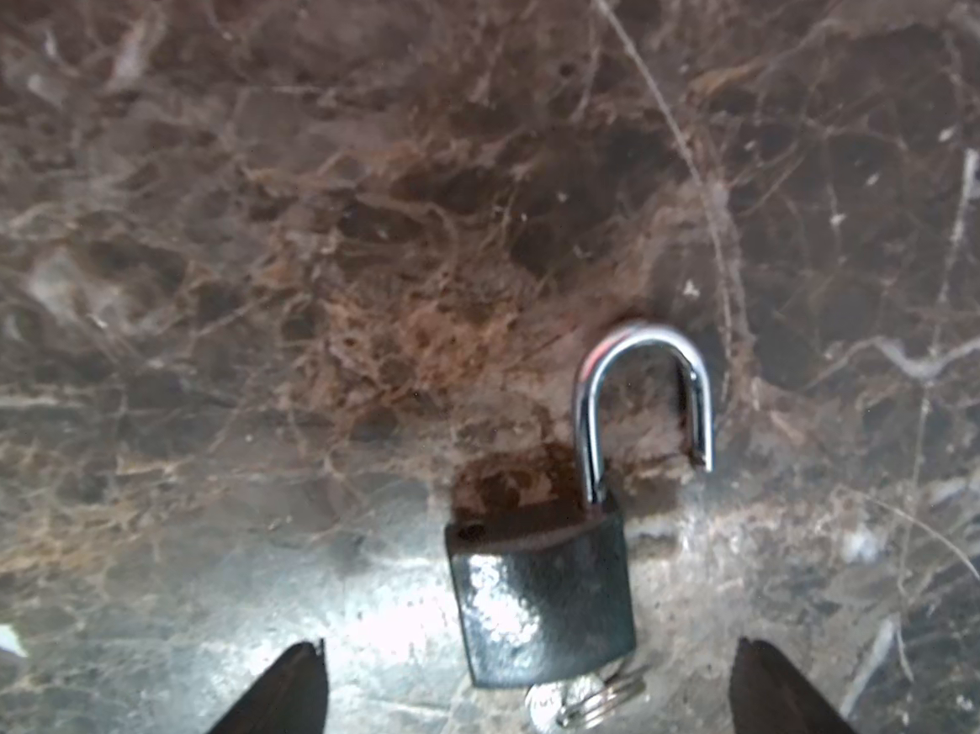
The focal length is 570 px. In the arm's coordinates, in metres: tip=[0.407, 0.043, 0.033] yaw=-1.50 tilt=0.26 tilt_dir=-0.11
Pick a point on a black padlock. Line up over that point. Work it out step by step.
Black padlock: pixel (542, 594)
Where the gripper would land: (518, 643)
Offset right in the picture ≈ 0.005 m
Offset up in the picture ≈ 0.008 m
Picture right, in the arm's axes = (cos(yaw), sin(yaw)) = (cos(-1.50), sin(-1.50)) = (0.071, -0.997)
Picture up, in the arm's axes = (-sin(yaw), cos(yaw)) = (0.997, 0.071)
Move = offset right · picture right + offset up · picture up = 0.005 · (0.071, -0.997) + 0.008 · (0.997, 0.071) = (0.008, -0.004) m
New position = tip + move = (0.407, 0.043) + (0.008, -0.004) = (0.415, 0.039) m
Distance to move = √(0.008² + (-0.004)²) = 0.009 m
Already lined up (within 0.02 m)? 0.009 < 0.02, so yes
